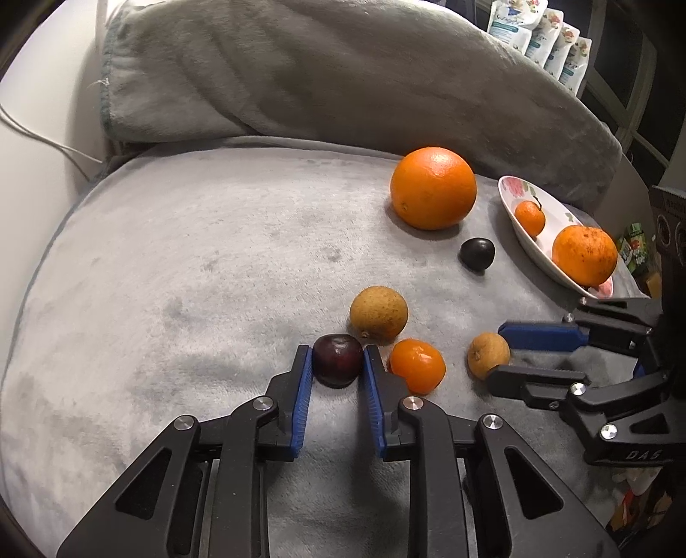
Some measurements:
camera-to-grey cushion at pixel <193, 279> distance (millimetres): 138
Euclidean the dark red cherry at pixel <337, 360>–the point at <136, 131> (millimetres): 289
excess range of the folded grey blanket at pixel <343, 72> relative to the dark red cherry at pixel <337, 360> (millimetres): 84
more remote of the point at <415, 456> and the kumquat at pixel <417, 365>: kumquat at pixel <417, 365>
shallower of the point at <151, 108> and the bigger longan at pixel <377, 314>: bigger longan at pixel <377, 314>
